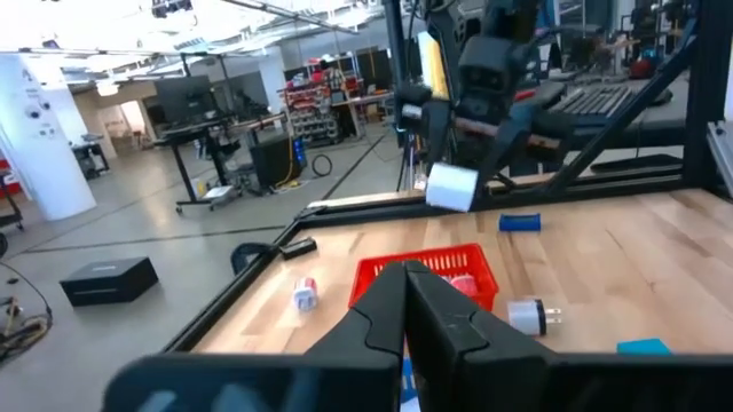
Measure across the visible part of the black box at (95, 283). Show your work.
Physical size ~ 63.4 cm
Edge pixels: (61, 288), (156, 276)
Apparent size = sqrt((156 - 61)**2 + (288 - 276)**2) = 96 px
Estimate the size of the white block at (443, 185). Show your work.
Physical size ~ 4.5 cm
Edge pixels: (427, 182), (473, 192)
Apparent size = sqrt((473 - 427)**2 + (192 - 182)**2) = 47 px
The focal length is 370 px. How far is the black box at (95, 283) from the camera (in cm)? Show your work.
Distance = focal length * physical size / apparent size = 370 * 63.4 / 96 = 244.4 cm
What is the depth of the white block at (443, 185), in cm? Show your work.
Distance = focal length * physical size / apparent size = 370 * 4.5 / 47 = 35.4 cm
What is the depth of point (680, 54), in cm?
55.2
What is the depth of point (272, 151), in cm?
432.2
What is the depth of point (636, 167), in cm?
70.4
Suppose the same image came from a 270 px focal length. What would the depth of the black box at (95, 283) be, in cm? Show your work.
Distance = focal length * physical size / apparent size = 270 * 63.4 / 96 = 178.3 cm
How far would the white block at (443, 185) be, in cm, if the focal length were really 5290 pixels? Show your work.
Distance = focal length * physical size / apparent size = 5290 * 4.5 / 47 = 506.5 cm
